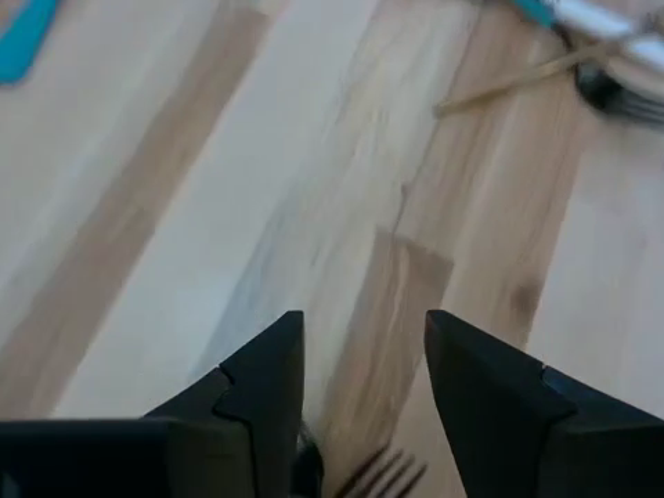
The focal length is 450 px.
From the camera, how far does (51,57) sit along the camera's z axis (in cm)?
21.5

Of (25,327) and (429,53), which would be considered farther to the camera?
(429,53)

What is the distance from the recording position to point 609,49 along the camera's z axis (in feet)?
0.83

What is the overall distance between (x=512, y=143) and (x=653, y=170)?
0.258 feet

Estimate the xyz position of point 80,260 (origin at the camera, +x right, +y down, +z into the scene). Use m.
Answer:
(-0.109, 0.005, 0.192)

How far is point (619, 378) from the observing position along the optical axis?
0.678 ft

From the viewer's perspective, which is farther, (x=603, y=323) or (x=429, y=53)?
(x=429, y=53)

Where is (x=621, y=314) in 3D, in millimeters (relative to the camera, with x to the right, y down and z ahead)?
(139, 32, 215)

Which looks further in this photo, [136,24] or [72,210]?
[136,24]

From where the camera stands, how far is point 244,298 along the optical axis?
0.644ft

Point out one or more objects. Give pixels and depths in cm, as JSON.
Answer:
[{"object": "fork", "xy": [372, 476], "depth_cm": 18.4}]

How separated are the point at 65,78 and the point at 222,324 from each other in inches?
5.59

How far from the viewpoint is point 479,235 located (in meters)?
0.22

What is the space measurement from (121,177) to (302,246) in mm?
89

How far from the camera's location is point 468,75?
0.788ft

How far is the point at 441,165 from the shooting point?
0.22 m

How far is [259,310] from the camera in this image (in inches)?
7.71

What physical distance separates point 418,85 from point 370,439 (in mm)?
175
